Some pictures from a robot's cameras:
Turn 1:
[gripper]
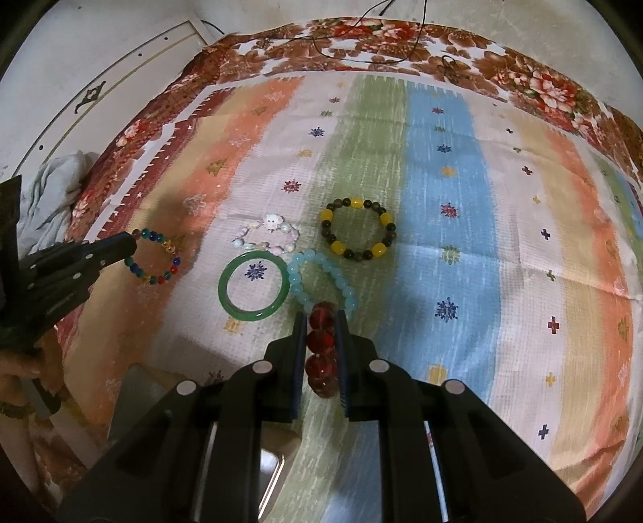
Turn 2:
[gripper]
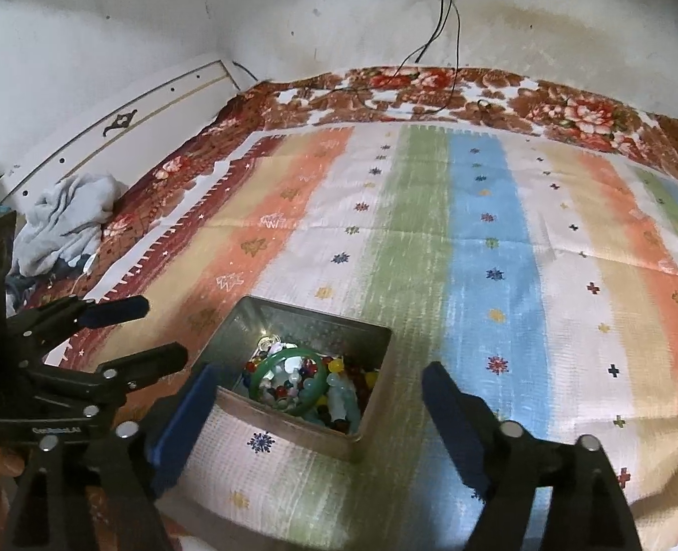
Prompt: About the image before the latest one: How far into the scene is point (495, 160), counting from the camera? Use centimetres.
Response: 28.0

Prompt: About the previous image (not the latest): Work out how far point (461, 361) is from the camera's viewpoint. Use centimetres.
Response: 18.2

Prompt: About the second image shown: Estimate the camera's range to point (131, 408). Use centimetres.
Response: 25.9

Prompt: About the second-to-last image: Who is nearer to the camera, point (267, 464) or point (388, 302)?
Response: point (267, 464)

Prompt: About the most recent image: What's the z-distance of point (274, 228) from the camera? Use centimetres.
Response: 46.5

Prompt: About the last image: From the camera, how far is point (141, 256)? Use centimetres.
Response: 46.9

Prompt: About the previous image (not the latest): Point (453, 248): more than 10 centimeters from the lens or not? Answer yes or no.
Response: yes

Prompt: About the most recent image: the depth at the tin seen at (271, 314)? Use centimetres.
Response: 28.2

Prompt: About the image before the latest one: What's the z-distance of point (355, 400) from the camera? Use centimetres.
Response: 6.8

